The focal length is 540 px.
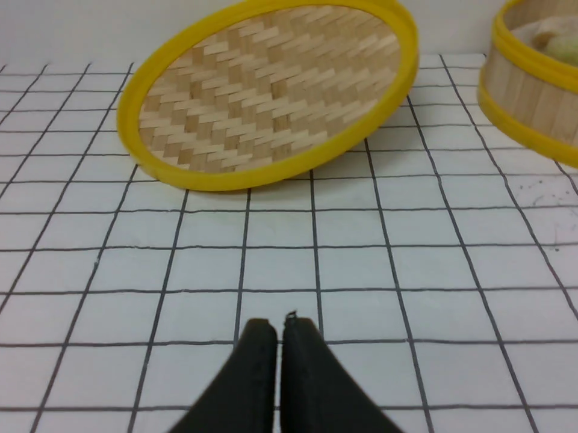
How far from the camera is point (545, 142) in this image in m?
0.44

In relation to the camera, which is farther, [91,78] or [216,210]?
[91,78]

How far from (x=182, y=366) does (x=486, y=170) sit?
0.28 meters

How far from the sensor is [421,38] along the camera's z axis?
589mm

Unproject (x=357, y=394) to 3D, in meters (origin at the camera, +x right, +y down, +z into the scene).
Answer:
(0.011, 0.028, 0.085)

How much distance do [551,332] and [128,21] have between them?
491 mm

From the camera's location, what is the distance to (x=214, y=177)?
0.39m

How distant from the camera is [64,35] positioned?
0.58 metres

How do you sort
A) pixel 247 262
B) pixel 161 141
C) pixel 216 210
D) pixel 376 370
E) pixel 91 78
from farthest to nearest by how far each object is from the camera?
pixel 91 78, pixel 161 141, pixel 216 210, pixel 247 262, pixel 376 370

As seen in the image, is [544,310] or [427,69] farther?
[427,69]

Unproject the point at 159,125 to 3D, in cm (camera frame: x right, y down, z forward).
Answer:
(-11.2, -7.8, 46.7)

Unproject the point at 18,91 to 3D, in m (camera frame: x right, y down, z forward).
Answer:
(-0.272, -0.126, 0.542)

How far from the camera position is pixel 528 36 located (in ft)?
1.66

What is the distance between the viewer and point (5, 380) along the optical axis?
28.0 centimetres

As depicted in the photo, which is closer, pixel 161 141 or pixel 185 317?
pixel 185 317

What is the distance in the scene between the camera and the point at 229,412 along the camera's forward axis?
7.7cm

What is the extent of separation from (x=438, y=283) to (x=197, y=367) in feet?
0.49

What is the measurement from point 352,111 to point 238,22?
19.5 centimetres

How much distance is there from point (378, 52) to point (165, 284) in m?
0.26

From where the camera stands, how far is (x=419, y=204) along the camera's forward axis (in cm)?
39.3

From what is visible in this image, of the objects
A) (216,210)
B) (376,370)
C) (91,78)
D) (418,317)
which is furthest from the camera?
(91,78)

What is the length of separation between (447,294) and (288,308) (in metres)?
0.09

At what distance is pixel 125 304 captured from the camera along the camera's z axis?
0.32 metres
